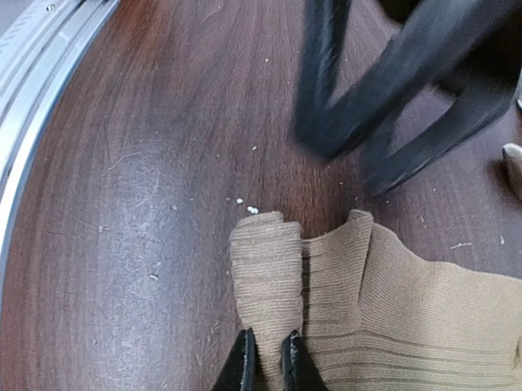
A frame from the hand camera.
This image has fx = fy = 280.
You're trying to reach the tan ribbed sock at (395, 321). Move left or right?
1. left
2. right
2
